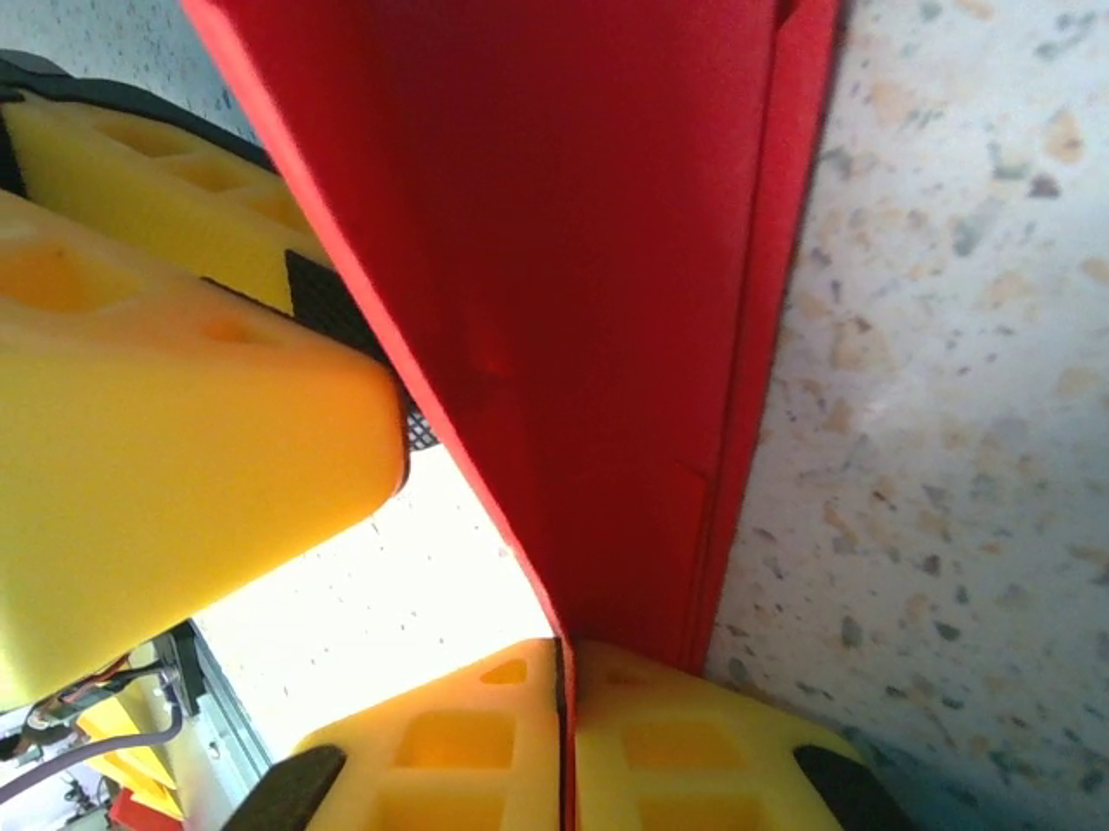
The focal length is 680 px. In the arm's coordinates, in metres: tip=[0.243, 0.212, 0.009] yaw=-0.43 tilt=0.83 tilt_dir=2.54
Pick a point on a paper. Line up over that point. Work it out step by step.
Paper: pixel (572, 260)
Spot straight below the gripper: (588, 660)
Error right in the image ~ 0.006 m, ignoring height (the point only appears left of the landing spot because of the viewpoint)
Error up in the image ~ 0.057 m
Image right, in the arm's axes = (cos(yaw), sin(yaw)) = (cos(-0.43), sin(-0.43)) = (0.909, -0.417)
Image up, in the arm's axes = (-sin(yaw), cos(yaw)) = (0.417, 0.909)
Move = error right * image right + error up * image up = 0.006 * (0.909, -0.417) + 0.057 * (0.417, 0.909) = (0.029, 0.049) m
Target = tip + move = (0.243, 0.212) + (0.029, 0.049) = (0.272, 0.261) m
Length of the move = sqrt(0.029**2 + 0.049**2) = 0.057 m
Lined up to begin with (within 0.02 m)? 0.057 >= 0.02, so no
